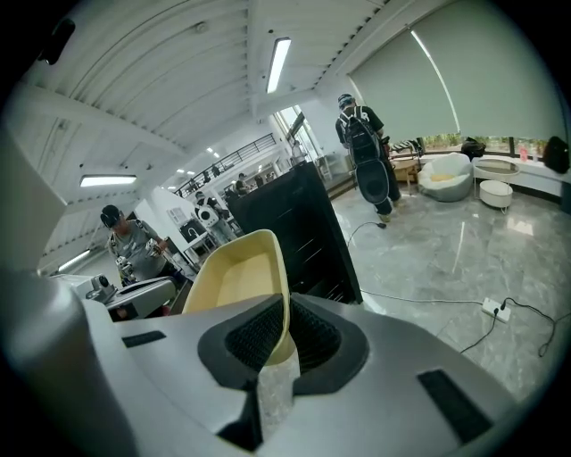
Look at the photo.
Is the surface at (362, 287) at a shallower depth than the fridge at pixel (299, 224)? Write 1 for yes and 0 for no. 0
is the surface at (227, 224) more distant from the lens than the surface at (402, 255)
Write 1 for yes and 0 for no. 1
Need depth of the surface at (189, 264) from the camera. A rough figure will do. 3188 millimeters
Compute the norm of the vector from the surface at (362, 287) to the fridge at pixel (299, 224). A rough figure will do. 828 millimeters
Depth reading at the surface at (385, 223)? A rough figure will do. 1508 millimeters
